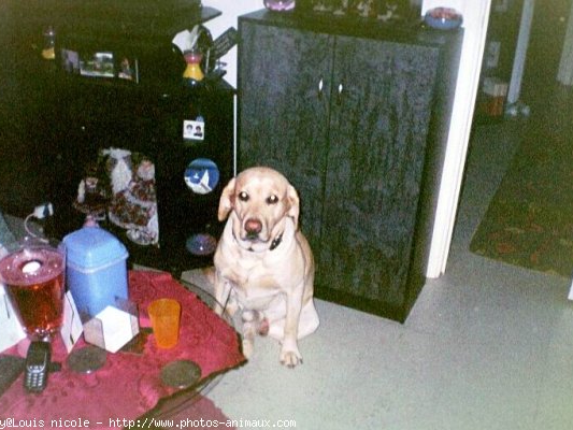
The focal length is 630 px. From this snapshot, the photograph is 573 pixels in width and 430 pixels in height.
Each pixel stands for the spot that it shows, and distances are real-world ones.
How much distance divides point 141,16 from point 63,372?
6.22 ft

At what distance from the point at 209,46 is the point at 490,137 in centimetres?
335

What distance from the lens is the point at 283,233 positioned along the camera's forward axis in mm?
2668

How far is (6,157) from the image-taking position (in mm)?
3837

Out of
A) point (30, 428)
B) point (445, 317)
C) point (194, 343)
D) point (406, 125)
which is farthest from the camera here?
point (445, 317)

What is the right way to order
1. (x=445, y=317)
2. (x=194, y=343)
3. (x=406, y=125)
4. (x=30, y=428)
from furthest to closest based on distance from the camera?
(x=445, y=317)
(x=406, y=125)
(x=194, y=343)
(x=30, y=428)

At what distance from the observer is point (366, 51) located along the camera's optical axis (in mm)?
2689

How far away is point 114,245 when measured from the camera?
1860 millimetres

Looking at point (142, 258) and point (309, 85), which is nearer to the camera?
point (309, 85)

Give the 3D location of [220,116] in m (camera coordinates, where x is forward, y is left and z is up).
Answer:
(3.24, 0.34, 0.51)

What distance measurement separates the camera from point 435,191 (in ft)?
10.9

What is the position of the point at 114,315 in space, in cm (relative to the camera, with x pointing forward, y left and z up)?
(180, 49, -29)

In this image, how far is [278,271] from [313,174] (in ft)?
2.04

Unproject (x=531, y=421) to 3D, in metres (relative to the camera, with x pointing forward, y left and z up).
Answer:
(2.69, -1.05, -0.89)

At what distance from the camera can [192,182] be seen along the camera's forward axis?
3314mm

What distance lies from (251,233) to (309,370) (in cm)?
82

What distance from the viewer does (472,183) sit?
485 cm

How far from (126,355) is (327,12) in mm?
1850

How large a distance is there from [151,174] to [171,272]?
55cm

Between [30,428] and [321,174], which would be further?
[321,174]

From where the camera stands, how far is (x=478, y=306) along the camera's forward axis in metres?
3.44

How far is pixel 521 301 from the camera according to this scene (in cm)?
350
